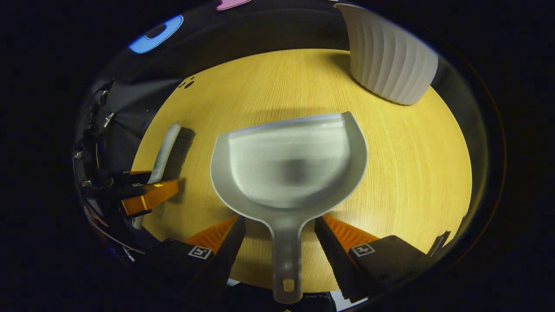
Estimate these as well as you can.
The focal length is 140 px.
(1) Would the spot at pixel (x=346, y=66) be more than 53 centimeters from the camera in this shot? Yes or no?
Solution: no
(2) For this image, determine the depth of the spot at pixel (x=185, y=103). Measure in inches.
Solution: It's 14.0 inches away.
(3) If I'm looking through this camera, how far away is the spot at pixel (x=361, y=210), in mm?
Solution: Approximately 150 millimeters.
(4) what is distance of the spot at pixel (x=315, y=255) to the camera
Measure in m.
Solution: The camera is 0.140 meters from the spot at pixel (x=315, y=255).
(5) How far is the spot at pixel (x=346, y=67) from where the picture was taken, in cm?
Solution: Its depth is about 26.0 centimeters.
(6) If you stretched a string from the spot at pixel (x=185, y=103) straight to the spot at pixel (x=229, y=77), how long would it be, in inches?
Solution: Just about 7.0 inches.
